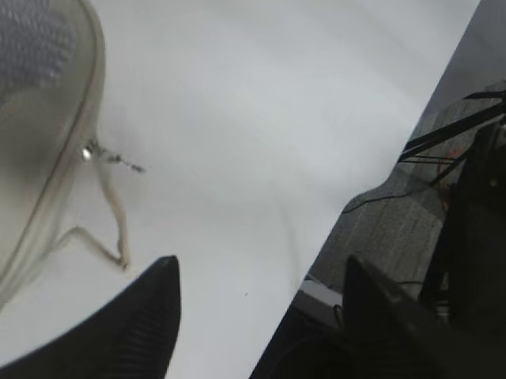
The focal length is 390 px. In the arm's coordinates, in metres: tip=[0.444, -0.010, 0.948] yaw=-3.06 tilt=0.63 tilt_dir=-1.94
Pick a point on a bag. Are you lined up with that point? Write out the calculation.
Bag: pixel (32, 135)
Going straight down, the gripper lands at: (183, 266)
Offset right in the image ~ -0.078 m
Offset up in the image ~ 0.056 m
Image right, in the arm's axes = (cos(yaw), sin(yaw)) = (cos(-3.06), sin(-3.06)) = (-0.997, -0.082)
Image up, in the arm's axes = (-sin(yaw), cos(yaw)) = (0.082, -0.997)
Move = offset right * image right + offset up * image up = -0.078 * (-0.997, -0.082) + 0.056 * (0.082, -0.997) = (0.082, -0.049) m
Goal = tip + move = (0.444, -0.010) + (0.082, -0.049) = (0.526, -0.059) m
Distance to move = sqrt(0.082**2 + (-0.049)**2) = 0.096 m
Lined up (within 0.02 m)? 0.096 >= 0.02, so no
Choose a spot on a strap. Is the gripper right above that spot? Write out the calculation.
Strap: pixel (122, 227)
Going straight down, the gripper lands at: (183, 266)
Offset right in the image ~ -0.046 m
Offset up in the image ~ 0.029 m
Image right, in the arm's axes = (cos(yaw), sin(yaw)) = (cos(-3.06), sin(-3.06)) = (-0.997, -0.082)
Image up, in the arm's axes = (-sin(yaw), cos(yaw)) = (0.082, -0.997)
Move = offset right * image right + offset up * image up = -0.046 * (-0.997, -0.082) + 0.029 * (0.082, -0.997) = (0.048, -0.025) m
Goal = tip + move = (0.444, -0.010) + (0.048, -0.025) = (0.492, -0.035) m
Distance to move = sqrt(0.048**2 + (-0.025)**2) = 0.054 m
Lined up (within 0.02 m)? 0.054 >= 0.02, so no
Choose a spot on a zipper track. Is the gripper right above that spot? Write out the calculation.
Zipper track: pixel (69, 153)
Going straight down, the gripper lands at: (183, 266)
Offset right in the image ~ -0.064 m
Offset up in the image ~ 0.049 m
Image right, in the arm's axes = (cos(yaw), sin(yaw)) = (cos(-3.06), sin(-3.06)) = (-0.997, -0.082)
Image up, in the arm's axes = (-sin(yaw), cos(yaw)) = (0.082, -0.997)
Move = offset right * image right + offset up * image up = -0.064 * (-0.997, -0.082) + 0.049 * (0.082, -0.997) = (0.068, -0.044) m
Goal = tip + move = (0.444, -0.010) + (0.068, -0.044) = (0.512, -0.054) m
Distance to move = sqrt(0.068**2 + (-0.044)**2) = 0.081 m
Lined up (within 0.02 m)? 0.081 >= 0.02, so no
